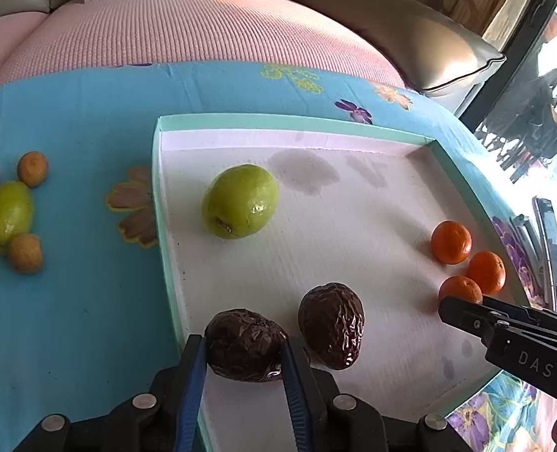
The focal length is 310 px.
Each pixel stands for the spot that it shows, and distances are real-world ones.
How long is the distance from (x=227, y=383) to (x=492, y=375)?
0.611 feet

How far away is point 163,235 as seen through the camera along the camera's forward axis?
5.74 inches

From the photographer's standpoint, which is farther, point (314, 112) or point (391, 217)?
point (314, 112)

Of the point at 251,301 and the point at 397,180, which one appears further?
the point at 397,180

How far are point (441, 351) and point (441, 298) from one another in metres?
0.039

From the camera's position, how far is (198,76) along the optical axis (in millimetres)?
294

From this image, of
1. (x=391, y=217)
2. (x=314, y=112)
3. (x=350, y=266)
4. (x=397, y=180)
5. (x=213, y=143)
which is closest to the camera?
(x=350, y=266)

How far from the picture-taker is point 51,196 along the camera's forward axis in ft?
0.552

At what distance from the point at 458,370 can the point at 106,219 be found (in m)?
0.270

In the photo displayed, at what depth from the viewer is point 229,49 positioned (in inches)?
15.00

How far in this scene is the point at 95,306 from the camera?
0.139m

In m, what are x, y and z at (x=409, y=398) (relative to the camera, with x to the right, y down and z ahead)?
(0.087, 0.105, 0.160)

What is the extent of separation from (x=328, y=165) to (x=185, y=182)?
12.3 centimetres

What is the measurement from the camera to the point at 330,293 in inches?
5.89

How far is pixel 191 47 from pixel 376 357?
0.418 meters

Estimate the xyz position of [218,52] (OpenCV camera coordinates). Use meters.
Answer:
(-0.074, -0.244, 0.373)

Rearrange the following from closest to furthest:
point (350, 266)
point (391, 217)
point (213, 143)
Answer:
point (350, 266) → point (213, 143) → point (391, 217)

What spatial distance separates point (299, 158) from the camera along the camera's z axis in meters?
0.252

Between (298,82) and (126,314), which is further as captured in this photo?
(298,82)

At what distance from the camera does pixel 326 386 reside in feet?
0.272

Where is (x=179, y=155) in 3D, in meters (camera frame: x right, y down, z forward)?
(-0.071, -0.053, 0.215)

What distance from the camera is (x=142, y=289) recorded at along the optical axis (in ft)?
0.502

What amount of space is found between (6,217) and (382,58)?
2.159 feet
